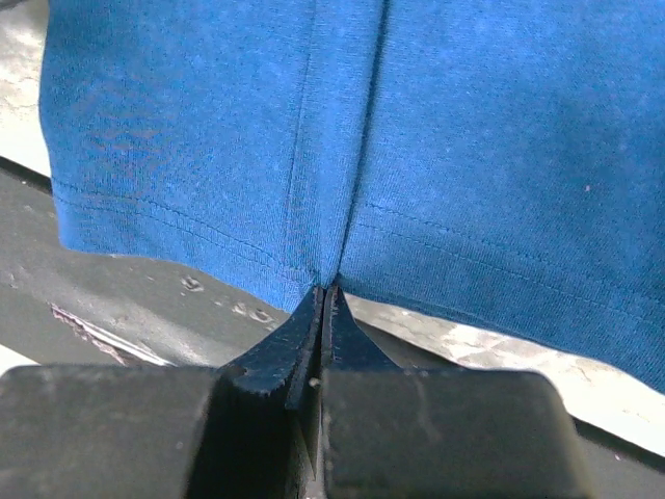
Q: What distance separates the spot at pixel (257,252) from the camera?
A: 14.3 cm
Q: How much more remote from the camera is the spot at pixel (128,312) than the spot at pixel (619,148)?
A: 8.6 cm
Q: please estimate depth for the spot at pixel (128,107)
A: 13.6 cm
